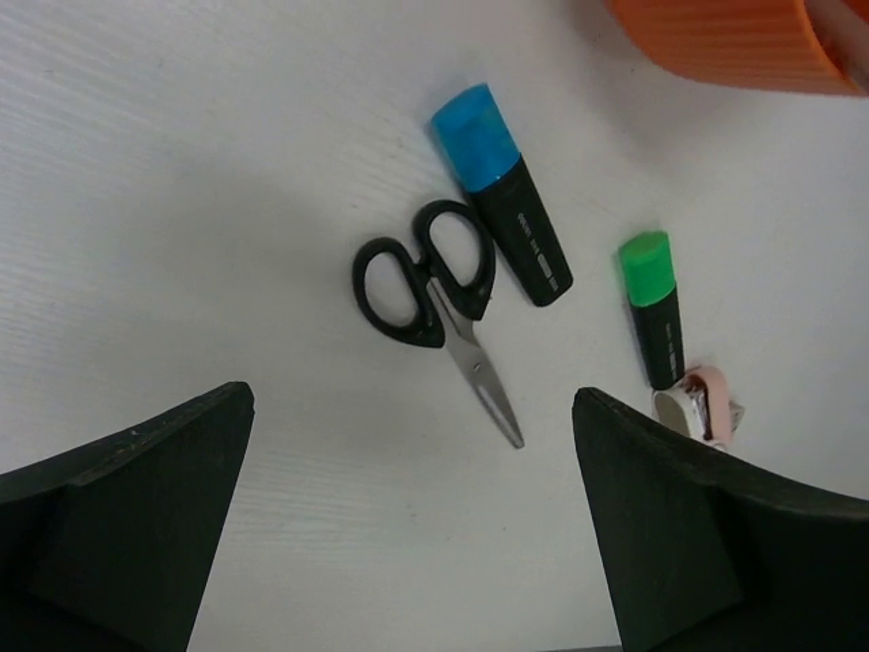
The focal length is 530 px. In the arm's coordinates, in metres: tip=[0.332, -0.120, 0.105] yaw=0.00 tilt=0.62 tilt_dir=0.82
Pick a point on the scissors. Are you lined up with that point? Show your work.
Scissors: pixel (428, 292)
Where the gripper would land if lowered vertically: (326, 295)
Gap right in the picture ≈ 0.043 m
Gap up in the picture ≈ -0.004 m
Picture right, in the arm's axes = (cos(yaw), sin(yaw)) = (cos(0.00), sin(0.00)) = (1.000, 0.000)
Picture up, in the arm's axes = (-sin(yaw), cos(yaw)) = (0.000, 1.000)
Move = gap right * picture right + gap up * picture up = 0.043 * (1.000, 0.000) + (-0.004) * (0.000, 1.000) = (0.043, -0.004) m
New position = tip + move = (0.332, -0.120) + (0.043, -0.004) = (0.375, -0.124) m
Length of the move = sqrt(0.043^2 + (-0.004)^2) = 0.043 m
Lined up (within 0.02 m)? 0.043 >= 0.02, so no
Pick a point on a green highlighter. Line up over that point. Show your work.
Green highlighter: pixel (653, 306)
Where the gripper would land if lowered vertically: (326, 295)
Gap right in the picture ≈ 0.167 m
Gap up in the picture ≈ -0.027 m
Picture right, in the arm's axes = (cos(yaw), sin(yaw)) = (cos(0.00), sin(0.00)) = (1.000, 0.000)
Picture up, in the arm's axes = (-sin(yaw), cos(yaw)) = (0.000, 1.000)
Move = gap right * picture right + gap up * picture up = 0.167 * (1.000, 0.000) + (-0.027) * (0.000, 1.000) = (0.167, -0.027) m
New position = tip + move = (0.332, -0.120) + (0.167, -0.027) = (0.499, -0.147) m
Length of the move = sqrt(0.167^2 + (-0.027)^2) = 0.169 m
Lined up already (within 0.02 m)? 0.169 >= 0.02, so no
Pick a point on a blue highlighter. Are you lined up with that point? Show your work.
Blue highlighter: pixel (500, 211)
Where the gripper would land if lowered vertically: (326, 295)
Gap right in the picture ≈ 0.071 m
Gap up in the picture ≈ 0.031 m
Picture right, in the arm's axes = (cos(yaw), sin(yaw)) = (cos(0.00), sin(0.00)) = (1.000, 0.000)
Picture up, in the arm's axes = (-sin(yaw), cos(yaw)) = (0.000, 1.000)
Move = gap right * picture right + gap up * picture up = 0.071 * (1.000, 0.000) + 0.031 * (0.000, 1.000) = (0.071, 0.031) m
New position = tip + move = (0.332, -0.120) + (0.071, 0.031) = (0.403, -0.089) m
Length of the move = sqrt(0.071^2 + 0.031^2) = 0.077 m
Lined up (within 0.02 m)? 0.077 >= 0.02, so no
